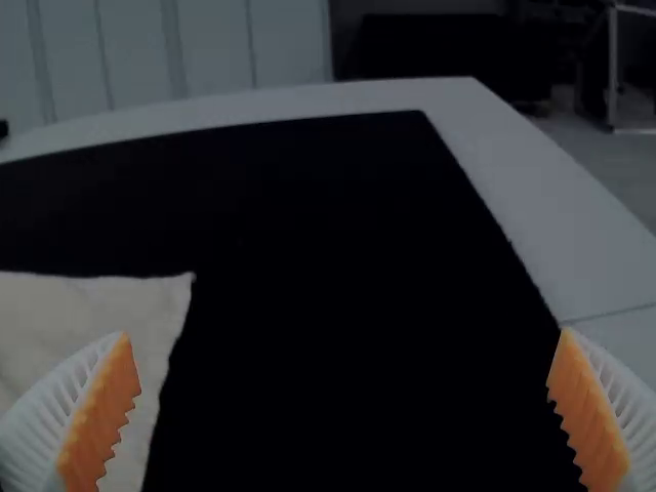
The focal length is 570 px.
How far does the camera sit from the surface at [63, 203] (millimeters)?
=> ~650 millimeters
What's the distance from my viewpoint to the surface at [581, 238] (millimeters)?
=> ~538 millimeters
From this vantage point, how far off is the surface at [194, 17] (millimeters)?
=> ~3149 millimeters
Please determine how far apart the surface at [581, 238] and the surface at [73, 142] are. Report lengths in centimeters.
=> ~84.0 centimeters
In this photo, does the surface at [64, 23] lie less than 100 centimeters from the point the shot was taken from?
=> no
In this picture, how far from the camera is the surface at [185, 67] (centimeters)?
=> ~331.9 centimeters
